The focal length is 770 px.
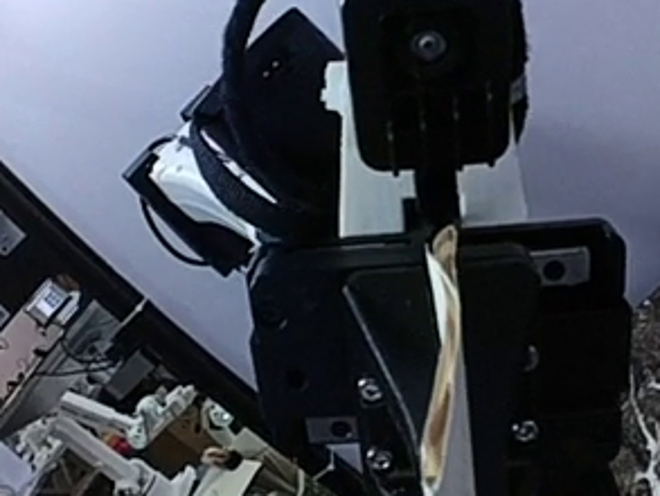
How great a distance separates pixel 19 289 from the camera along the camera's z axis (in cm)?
93.3

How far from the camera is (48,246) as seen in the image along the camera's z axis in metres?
0.807

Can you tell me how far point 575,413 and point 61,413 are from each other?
1.264m

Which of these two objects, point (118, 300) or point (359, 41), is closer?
point (359, 41)

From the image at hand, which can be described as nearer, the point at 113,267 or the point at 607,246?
the point at 607,246

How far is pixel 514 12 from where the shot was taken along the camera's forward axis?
153mm

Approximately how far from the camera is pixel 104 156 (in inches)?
30.79

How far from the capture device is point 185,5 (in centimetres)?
72.3

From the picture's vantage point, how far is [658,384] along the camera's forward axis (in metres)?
0.628

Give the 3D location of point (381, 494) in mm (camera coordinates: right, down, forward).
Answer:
(11, 61, 184)

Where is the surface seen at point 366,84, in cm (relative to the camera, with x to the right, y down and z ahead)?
(0.7, -3.5, 16.3)

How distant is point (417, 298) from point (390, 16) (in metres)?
0.064

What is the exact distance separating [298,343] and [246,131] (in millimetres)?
86

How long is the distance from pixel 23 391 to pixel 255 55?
36.02 inches

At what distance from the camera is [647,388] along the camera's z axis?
639mm

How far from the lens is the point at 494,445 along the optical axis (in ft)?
0.476

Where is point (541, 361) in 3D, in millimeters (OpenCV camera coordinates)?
(55, 31, 198)

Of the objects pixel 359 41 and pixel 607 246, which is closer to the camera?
pixel 359 41

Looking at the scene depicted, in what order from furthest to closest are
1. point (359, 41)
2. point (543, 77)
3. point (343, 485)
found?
1. point (343, 485)
2. point (543, 77)
3. point (359, 41)

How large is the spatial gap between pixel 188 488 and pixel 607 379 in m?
1.317

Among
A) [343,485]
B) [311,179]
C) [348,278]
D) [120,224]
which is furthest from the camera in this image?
[343,485]

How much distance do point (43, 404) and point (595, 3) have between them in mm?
939

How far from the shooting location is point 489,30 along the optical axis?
15.3 cm
